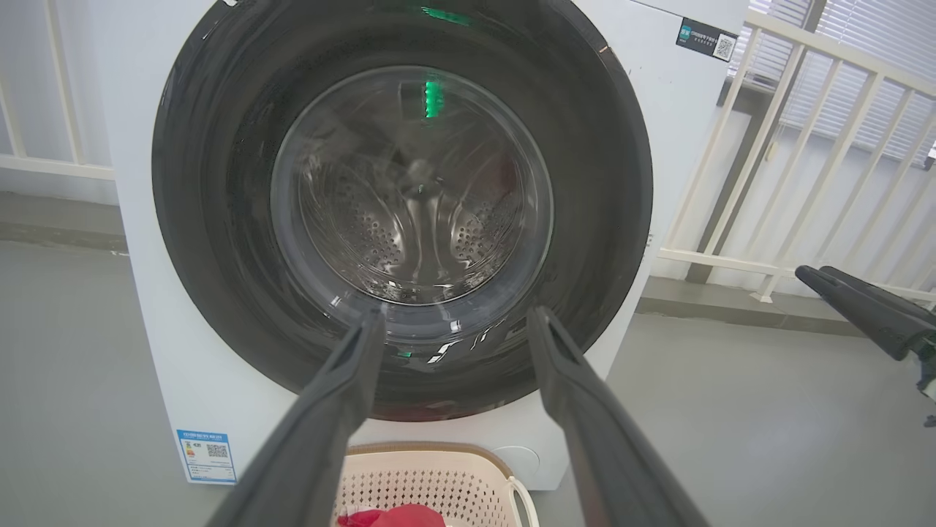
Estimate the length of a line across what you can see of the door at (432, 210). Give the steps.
Actual size ~ 48.4 cm
Endpoints: (156, 210), (647, 210)
Apparent size = 647 - 156 = 491 px
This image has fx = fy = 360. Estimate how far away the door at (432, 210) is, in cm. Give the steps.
Distance from the camera = focal length * actual size / apparent size = 360 * 48.4 / 491 = 35.5 cm
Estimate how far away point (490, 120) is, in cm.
35.7
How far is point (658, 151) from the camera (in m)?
0.394
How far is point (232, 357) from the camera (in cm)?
44.1
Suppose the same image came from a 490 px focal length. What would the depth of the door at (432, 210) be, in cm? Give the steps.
Distance from the camera = focal length * actual size / apparent size = 490 * 48.4 / 491 = 48.3 cm
